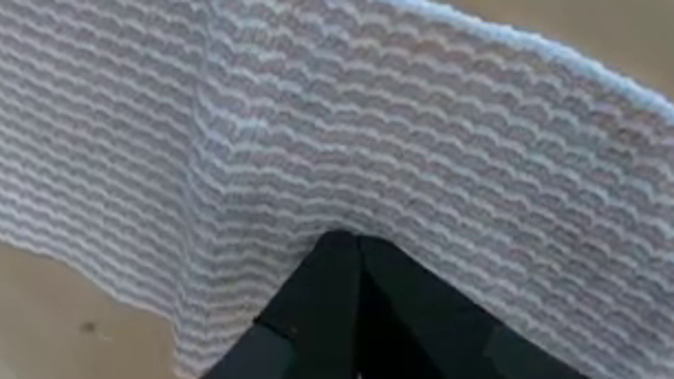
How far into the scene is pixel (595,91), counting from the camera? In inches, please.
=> 3 in
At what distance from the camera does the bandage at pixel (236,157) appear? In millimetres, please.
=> 104 mm
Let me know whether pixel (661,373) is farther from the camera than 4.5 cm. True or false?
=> true
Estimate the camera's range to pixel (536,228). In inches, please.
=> 4 in
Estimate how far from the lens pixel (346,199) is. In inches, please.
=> 4 in
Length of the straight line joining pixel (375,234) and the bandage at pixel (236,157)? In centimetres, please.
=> 2 cm
